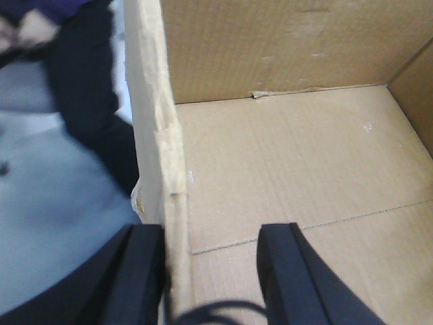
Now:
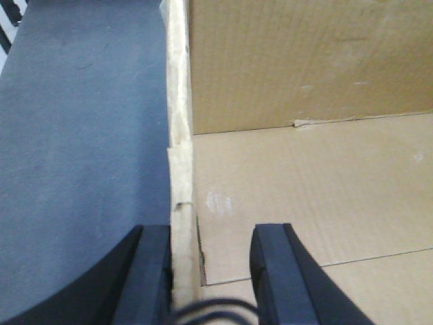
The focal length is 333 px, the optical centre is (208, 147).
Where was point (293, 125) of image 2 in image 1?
[252, 97]
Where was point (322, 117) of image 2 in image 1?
[281, 89]
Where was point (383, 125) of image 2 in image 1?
[337, 97]
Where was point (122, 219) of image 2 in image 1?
[74, 195]
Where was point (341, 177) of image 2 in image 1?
[299, 149]
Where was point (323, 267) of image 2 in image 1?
hidden
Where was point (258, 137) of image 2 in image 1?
[219, 110]
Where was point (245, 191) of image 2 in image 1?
[208, 166]
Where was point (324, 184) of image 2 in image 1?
[284, 156]
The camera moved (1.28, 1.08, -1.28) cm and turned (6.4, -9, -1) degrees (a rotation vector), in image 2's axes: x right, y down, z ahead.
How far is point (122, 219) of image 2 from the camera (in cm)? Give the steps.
Match in image 1: (74, 195)
Lens distortion: small
Corrected for the turn = (74, 195) rotated by (-6.4, 9, 1) degrees = (128, 229)
Disparity in y = 229 - 219 = 10 px
Pixels from centre = 229 - 147 = 82 px
Depth = (focal length * move down - pixels from centre * move ahead) / disparity = (333 * 1.08 - 82 * (-1.28)) / 10 = (359.64 - (-104.96)) / 10 = 464.6 / 10 = 46.5 cm
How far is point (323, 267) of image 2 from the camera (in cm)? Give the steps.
Match in image 1: hidden, so can't triangulate
Depth ≈ 28.2 cm
